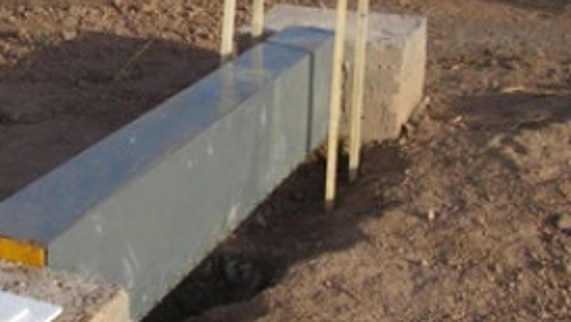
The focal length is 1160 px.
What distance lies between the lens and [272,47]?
5.29 m

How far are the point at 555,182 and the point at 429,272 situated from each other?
106cm

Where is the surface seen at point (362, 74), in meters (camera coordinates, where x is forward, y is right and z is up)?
(5.43, 0.36, 0.40)

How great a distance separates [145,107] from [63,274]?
359cm

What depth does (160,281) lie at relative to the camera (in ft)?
12.8

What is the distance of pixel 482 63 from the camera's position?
791cm

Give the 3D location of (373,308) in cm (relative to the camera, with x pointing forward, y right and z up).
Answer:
(414, 30, -51)

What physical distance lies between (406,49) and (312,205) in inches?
38.7

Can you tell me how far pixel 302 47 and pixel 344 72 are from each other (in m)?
0.52

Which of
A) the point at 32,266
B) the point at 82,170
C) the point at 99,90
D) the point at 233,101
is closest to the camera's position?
the point at 32,266

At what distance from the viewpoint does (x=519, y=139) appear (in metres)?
5.66

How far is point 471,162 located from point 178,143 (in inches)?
76.9

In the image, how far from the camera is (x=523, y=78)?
743 centimetres

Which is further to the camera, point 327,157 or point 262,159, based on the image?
point 327,157

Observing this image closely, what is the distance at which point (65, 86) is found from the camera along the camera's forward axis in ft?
22.8

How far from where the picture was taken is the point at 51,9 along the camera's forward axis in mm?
8727

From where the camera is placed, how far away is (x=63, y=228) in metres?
3.20

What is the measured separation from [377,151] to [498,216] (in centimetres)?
116

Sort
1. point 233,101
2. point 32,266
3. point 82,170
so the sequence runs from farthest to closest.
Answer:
point 233,101 > point 82,170 > point 32,266

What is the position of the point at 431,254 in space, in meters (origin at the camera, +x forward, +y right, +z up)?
(4.58, 0.56, -0.36)

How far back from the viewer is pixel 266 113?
15.6ft

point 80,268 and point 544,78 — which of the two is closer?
point 80,268

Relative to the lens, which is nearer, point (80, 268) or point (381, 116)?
point (80, 268)
